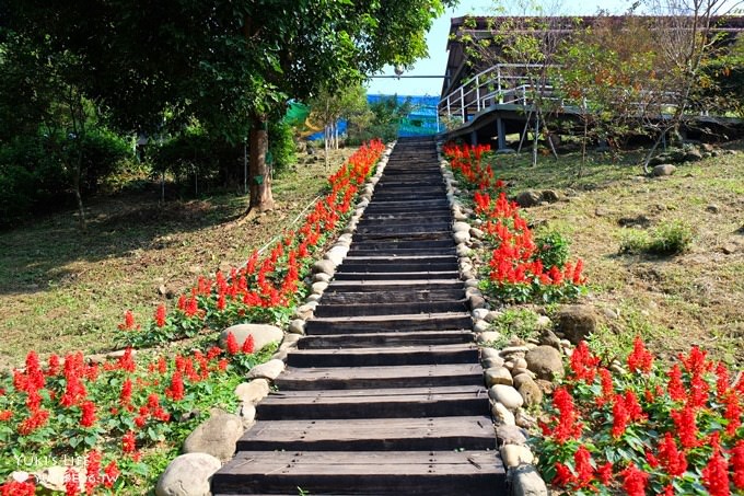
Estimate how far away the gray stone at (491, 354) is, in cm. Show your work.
Opposite edges: (480, 353), (499, 353)
Actual size ≈ 16.9 cm
Apparent size = 499 - 480 = 19 px
Focal length ≈ 590 px
Distance from the camera = focal length * actual size / apparent size = 590 * 16.9 / 19 = 524.8 cm
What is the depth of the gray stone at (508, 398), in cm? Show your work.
Opposite edges: (492, 386), (522, 406)
Actual size ≈ 28.2 cm
Apparent size = sqrt((522 - 492)^2 + (406 - 386)^2) = 36 px
Distance from the camera = focal length * actual size / apparent size = 590 * 28.2 / 36 = 462.2 cm
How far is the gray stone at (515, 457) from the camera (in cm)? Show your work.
Opposite edges: (501, 456), (534, 456)
Actual size ≈ 21.9 cm
Apparent size = 534 - 501 = 33 px
Distance from the camera = focal length * actual size / apparent size = 590 * 21.9 / 33 = 391.5 cm
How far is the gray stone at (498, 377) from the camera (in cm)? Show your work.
Opposite edges: (484, 376), (512, 376)
Actual size ≈ 23.0 cm
Apparent size = 512 - 484 = 28 px
Distance from the camera = focal length * actual size / apparent size = 590 * 23.0 / 28 = 484.6 cm
